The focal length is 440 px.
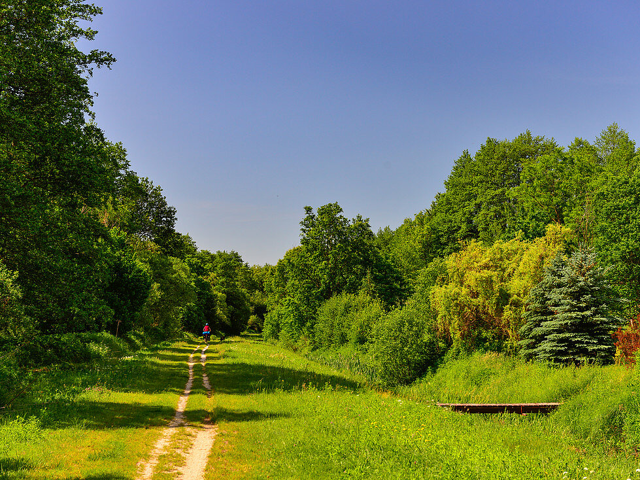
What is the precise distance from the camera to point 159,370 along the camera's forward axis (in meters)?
21.8

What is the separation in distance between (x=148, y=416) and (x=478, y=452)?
9152 millimetres

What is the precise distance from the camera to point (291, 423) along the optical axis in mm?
12549

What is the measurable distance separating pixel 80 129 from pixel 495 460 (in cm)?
1822

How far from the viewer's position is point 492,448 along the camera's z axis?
11155mm

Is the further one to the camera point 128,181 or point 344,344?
point 344,344

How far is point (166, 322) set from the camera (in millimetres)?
48335

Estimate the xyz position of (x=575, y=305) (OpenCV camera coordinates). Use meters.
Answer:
(13.73, 3.50, 23.73)

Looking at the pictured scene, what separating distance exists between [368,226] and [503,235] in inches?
567

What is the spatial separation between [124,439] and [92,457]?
1353mm

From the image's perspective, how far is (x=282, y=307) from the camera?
205ft

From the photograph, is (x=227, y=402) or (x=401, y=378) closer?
(x=227, y=402)

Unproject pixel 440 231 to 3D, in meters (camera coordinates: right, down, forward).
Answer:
(16.39, -1.20, 59.89)

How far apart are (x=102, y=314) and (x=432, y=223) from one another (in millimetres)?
49120

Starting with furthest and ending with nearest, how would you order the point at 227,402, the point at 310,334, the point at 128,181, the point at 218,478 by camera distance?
the point at 310,334, the point at 128,181, the point at 227,402, the point at 218,478

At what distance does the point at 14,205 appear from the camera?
1447 centimetres

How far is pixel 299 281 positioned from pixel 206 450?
40.4 m

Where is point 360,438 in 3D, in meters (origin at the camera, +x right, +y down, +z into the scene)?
(1.03, 5.05, 11.15)

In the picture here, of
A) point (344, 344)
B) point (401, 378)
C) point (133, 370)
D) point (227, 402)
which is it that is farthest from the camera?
point (344, 344)

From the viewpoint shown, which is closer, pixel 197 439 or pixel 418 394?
pixel 197 439

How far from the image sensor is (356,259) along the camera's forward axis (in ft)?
161

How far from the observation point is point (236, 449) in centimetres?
1040

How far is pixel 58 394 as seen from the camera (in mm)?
13810
